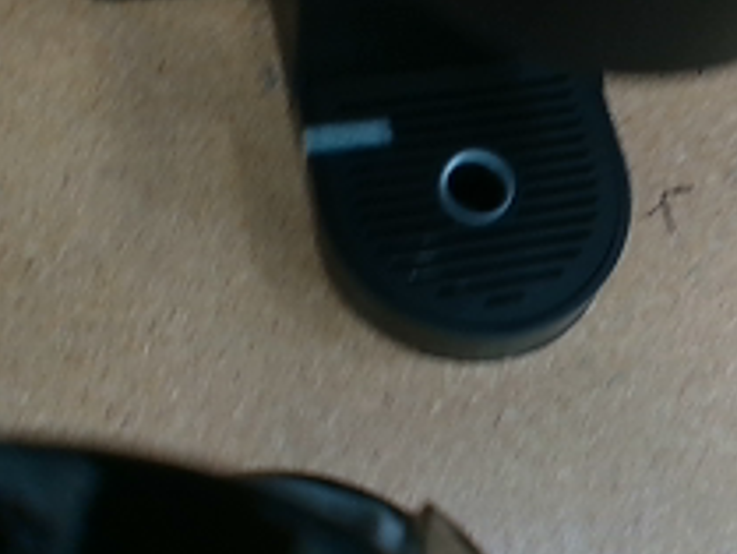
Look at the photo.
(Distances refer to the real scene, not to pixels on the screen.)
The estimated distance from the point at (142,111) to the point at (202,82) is 3 centimeters.
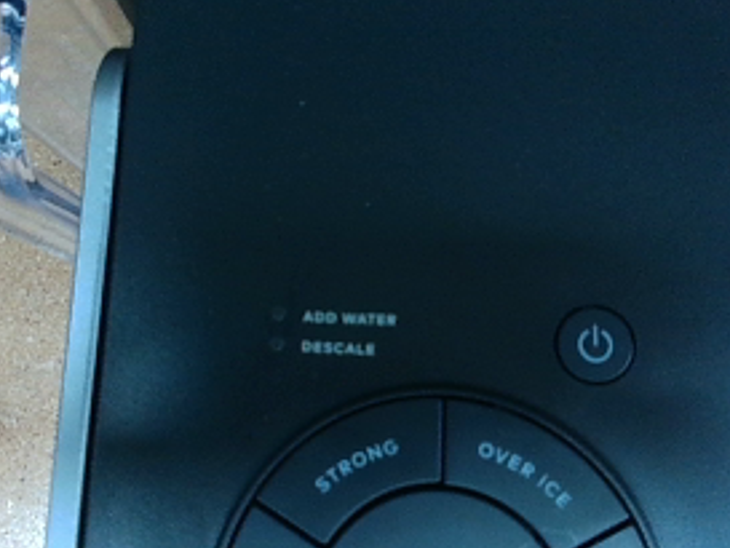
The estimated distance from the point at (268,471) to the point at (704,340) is 7 centimeters.
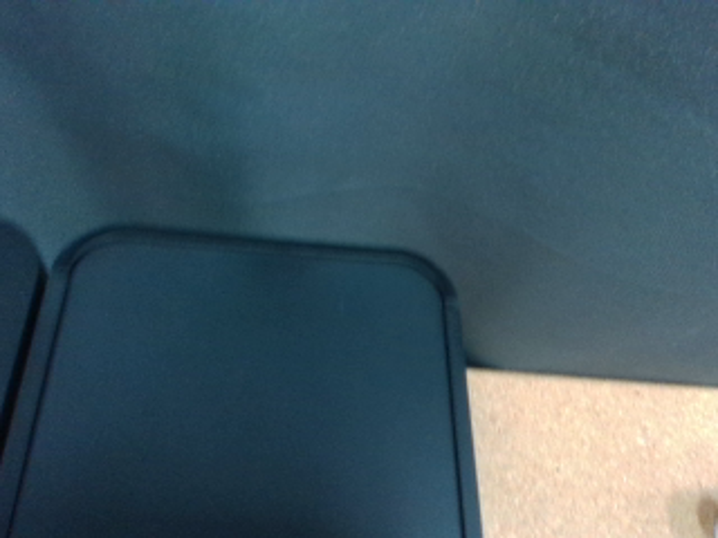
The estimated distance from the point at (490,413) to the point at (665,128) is 30 centimeters.
